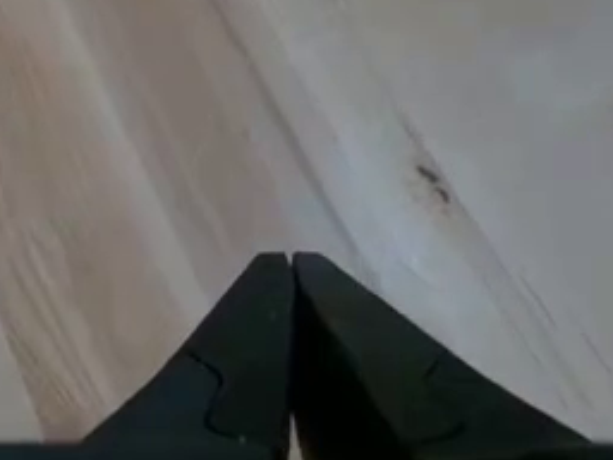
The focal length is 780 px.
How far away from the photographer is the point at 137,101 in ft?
0.608

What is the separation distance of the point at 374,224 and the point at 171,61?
64 millimetres

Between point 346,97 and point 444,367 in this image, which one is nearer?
point 444,367

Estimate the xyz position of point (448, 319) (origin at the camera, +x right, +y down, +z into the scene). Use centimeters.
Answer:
(3.0, 1.9, 17.7)

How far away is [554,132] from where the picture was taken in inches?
7.49

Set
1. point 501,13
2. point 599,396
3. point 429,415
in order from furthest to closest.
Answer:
1. point 501,13
2. point 599,396
3. point 429,415

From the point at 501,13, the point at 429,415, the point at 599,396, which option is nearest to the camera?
the point at 429,415

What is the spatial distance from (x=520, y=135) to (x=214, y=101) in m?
0.073

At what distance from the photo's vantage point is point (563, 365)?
0.176 metres

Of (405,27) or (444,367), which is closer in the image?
(444,367)

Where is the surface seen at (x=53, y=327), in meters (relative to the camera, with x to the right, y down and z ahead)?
(-0.056, 0.021, 0.170)

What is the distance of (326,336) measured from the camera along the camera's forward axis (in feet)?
0.270

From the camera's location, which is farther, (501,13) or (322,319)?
(501,13)

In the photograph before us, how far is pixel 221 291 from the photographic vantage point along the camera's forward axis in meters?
0.175

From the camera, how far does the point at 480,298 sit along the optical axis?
0.585 ft

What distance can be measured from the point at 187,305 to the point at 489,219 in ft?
0.233

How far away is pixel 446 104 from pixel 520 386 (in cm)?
6.6

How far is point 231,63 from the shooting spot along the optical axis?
7.46 inches

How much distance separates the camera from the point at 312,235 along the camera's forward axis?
7.07 inches

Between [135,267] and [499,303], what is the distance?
0.081 meters

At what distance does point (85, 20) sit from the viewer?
19.0 cm

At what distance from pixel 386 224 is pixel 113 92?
0.073 metres

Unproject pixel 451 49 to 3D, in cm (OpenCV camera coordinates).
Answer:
(3.5, -4.5, 19.4)
